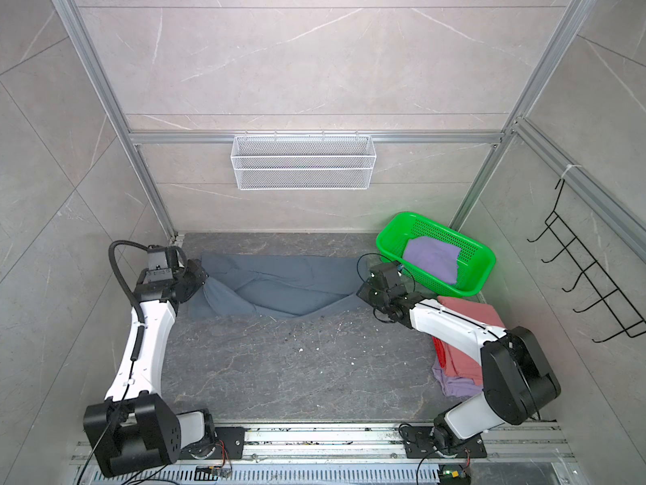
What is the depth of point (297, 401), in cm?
82.0
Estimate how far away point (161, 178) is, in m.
1.072
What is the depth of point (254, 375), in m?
0.864
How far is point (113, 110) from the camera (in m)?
0.849
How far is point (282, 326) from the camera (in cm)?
96.5
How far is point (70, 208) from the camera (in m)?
0.720
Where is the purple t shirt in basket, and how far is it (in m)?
(437, 260), 1.107 m
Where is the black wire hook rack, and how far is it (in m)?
(631, 325), 0.592 m
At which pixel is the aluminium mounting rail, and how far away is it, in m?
(550, 442), 0.766 m
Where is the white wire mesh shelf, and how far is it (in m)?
(254, 167), 0.952 m
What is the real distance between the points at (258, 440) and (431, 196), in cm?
100.4
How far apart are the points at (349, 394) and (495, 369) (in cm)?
46.1
